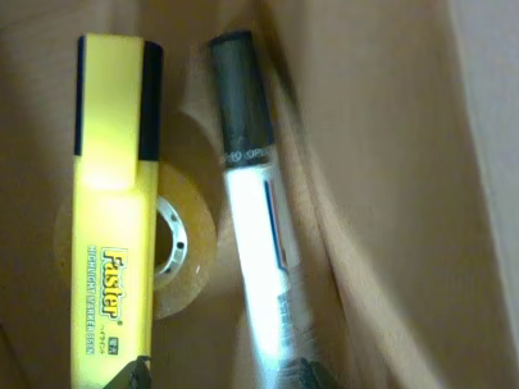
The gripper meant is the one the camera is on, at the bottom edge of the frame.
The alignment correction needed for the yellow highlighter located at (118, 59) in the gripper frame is 3.1cm to the left and 6.6cm up.
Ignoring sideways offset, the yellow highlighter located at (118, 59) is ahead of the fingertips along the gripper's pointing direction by 5.3cm.
